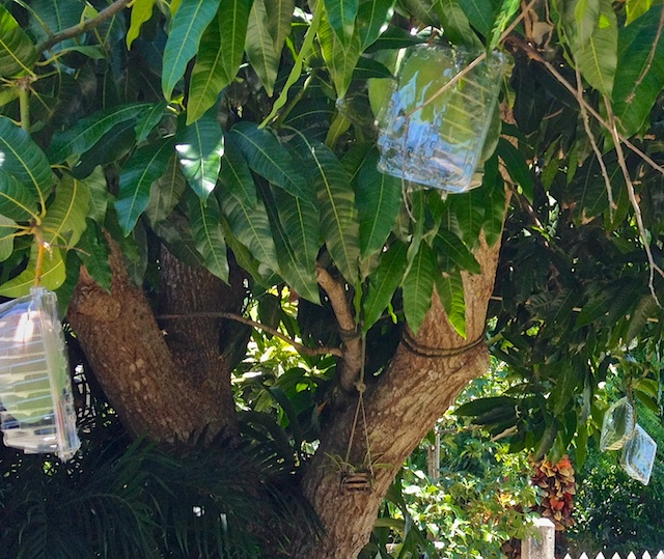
<question>Of the two, the mango leaf at column 335, row 208 and the tree limb at column 258, row 327, which one is farther back?</question>
<answer>the tree limb</answer>
<question>Tell me if the mango leaf at column 335, row 208 is wider than 0.32 feet. Answer yes or no.</question>
<answer>no</answer>
